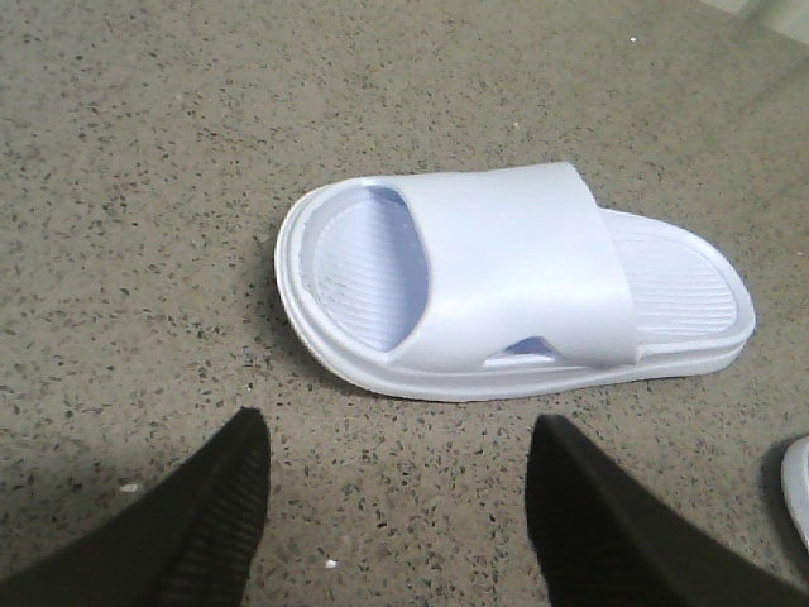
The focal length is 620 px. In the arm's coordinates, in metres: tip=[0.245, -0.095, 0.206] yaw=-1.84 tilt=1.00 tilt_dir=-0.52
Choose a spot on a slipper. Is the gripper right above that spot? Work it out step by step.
Slipper: pixel (439, 285)
Going straight down, the gripper lands at: (273, 550)
Offset right in the picture ≈ 0.035 m
Offset up in the picture ≈ 0.078 m
Picture right, in the arm's axes = (cos(yaw), sin(yaw)) = (cos(-1.84), sin(-1.84)) = (-0.266, -0.964)
Picture up, in the arm's axes = (-sin(yaw), cos(yaw)) = (0.964, -0.266)
Move = offset right · picture right + offset up · picture up = 0.035 · (-0.266, -0.964) + 0.078 · (0.964, -0.266) = (0.066, -0.054) m
Goal = tip + move = (0.245, -0.095) + (0.066, -0.054) = (0.311, -0.149) m
Length of the move = √(0.066² + (-0.054)²) = 0.085 m
Lined up (within 0.02 m)? 0.085 ≥ 0.02, so no
